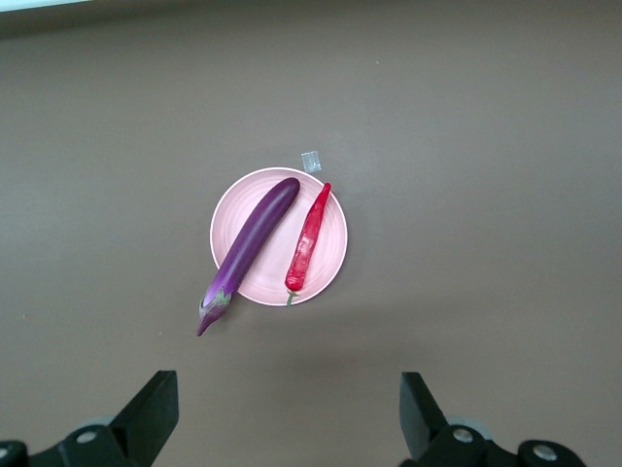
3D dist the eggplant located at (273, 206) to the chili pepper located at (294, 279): 10.5 cm.
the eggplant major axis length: 23.6 cm.
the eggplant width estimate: 3.4 cm.
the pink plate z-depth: 54.8 cm.
